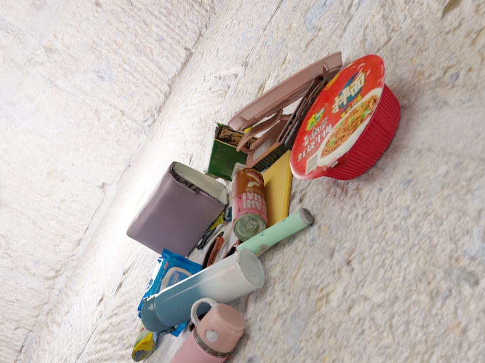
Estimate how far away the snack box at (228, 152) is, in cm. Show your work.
Edge pixels: (228, 126), (216, 177)
Real size across the view ≈ 10.8 cm
Size in pixels = sqrt((228 - 216)^2 + (177 - 126)^2) = 52 px
Focal length ≈ 530 px
Distance from the camera = focal length * real size / size in pixels = 530 * 10.8 / 52 = 110.1 cm
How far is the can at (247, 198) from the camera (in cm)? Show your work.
Edge pixels: (237, 163), (242, 241)
Real size across the view ≈ 13.2 cm
Size in pixels = sqrt((242 - 237)^2 + (241 - 163)^2) = 78 px
Distance from the camera = focal length * real size / size in pixels = 530 * 13.2 / 78 = 89.7 cm
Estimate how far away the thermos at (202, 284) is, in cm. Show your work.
Edge pixels: (141, 321), (262, 263)
Real size across the view ≈ 20.9 cm
Size in pixels = sqrt((262 - 141)^2 + (321 - 263)^2) = 134 px
Distance from the camera = focal length * real size / size in pixels = 530 * 20.9 / 134 = 82.7 cm
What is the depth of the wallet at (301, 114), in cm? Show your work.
Edge pixels: (322, 74), (283, 146)
Real size across the view ≈ 13.1 cm
Size in pixels = sqrt((322 - 283)^2 + (146 - 74)^2) = 82 px
Distance from the camera = focal length * real size / size in pixels = 530 * 13.1 / 82 = 84.7 cm
